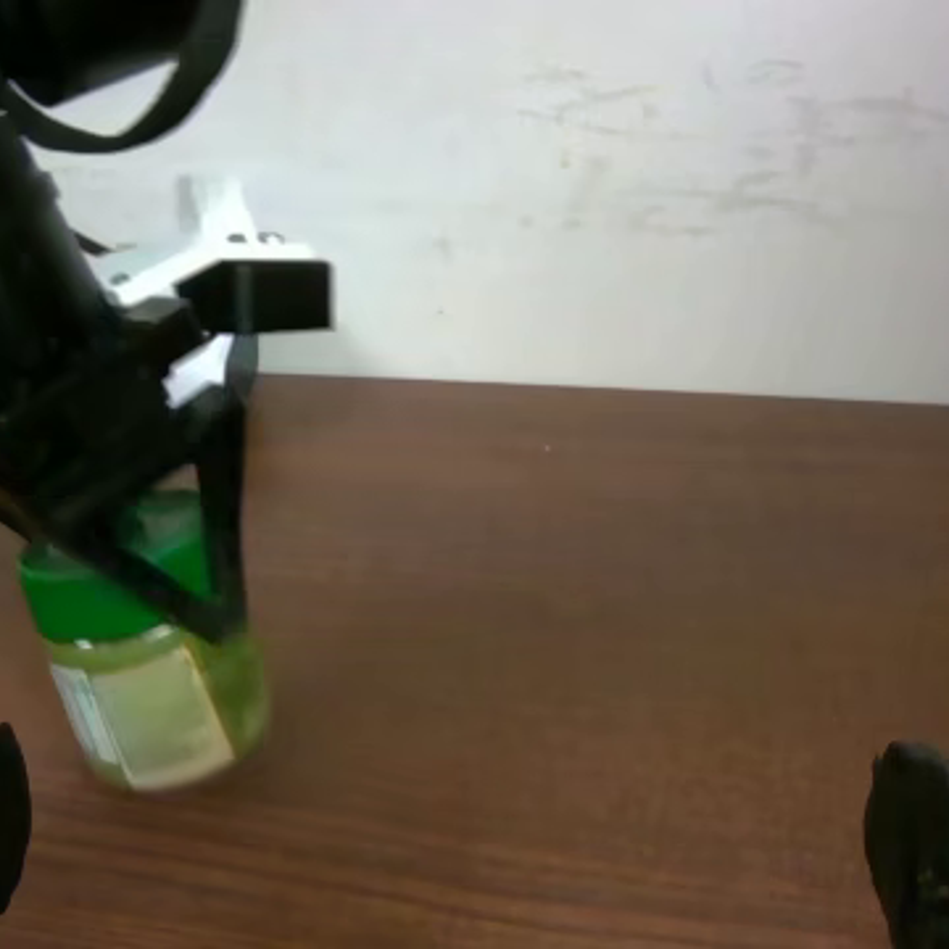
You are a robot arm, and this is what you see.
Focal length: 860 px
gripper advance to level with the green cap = 133 millimetres
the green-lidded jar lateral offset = left 79 millimetres
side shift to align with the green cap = left 98 millimetres
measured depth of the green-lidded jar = 258 millimetres
